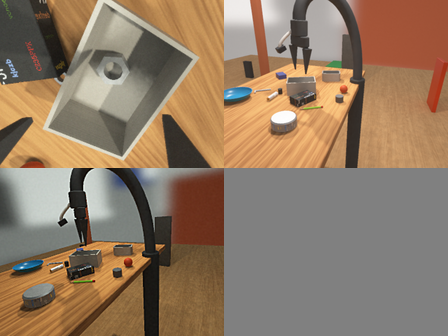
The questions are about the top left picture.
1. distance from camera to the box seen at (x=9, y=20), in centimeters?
I'd say 18.0cm.
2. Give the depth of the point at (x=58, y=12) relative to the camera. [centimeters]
Approximately 20.1cm.
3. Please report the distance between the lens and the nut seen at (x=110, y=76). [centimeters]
It's about 20.7cm away.
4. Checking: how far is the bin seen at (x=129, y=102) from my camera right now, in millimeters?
The depth is 228mm.
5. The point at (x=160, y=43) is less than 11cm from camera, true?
no
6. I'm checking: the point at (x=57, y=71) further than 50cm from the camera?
no
